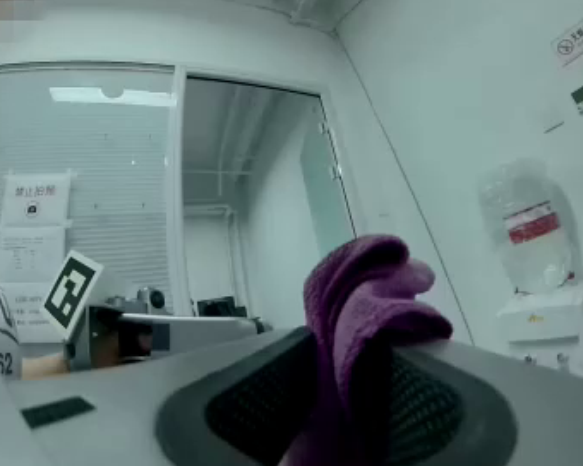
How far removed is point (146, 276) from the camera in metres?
0.993

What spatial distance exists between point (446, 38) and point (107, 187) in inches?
69.99

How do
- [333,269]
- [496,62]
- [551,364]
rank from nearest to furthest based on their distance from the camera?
1. [333,269]
2. [551,364]
3. [496,62]

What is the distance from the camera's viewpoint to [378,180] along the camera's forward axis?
154.5 centimetres

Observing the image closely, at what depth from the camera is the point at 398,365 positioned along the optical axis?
0.264 ft

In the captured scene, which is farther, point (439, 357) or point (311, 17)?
point (311, 17)

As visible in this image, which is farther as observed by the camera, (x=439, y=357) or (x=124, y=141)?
(x=124, y=141)

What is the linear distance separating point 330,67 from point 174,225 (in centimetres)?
157.3

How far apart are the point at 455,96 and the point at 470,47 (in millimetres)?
266

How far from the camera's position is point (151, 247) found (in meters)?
1.026

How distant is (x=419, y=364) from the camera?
0.071 m

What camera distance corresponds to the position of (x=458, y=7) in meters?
0.834

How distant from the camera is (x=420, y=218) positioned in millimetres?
1294

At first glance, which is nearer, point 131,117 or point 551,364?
point 551,364

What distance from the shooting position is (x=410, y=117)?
4.151 feet

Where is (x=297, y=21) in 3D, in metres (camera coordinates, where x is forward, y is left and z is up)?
(1.718, 0.025, 1.720)

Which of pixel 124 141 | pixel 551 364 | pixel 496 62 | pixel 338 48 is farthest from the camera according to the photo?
pixel 338 48

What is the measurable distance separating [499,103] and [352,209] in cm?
93.7

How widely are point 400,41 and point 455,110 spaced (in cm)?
65.4

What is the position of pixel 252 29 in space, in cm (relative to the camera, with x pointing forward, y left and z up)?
(156.4, 34.6, 145.1)

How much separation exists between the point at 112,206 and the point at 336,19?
2.210 m

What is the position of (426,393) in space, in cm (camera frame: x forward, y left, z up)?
(6.6, -3.7, -5.0)

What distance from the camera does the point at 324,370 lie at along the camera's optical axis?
0.364ft
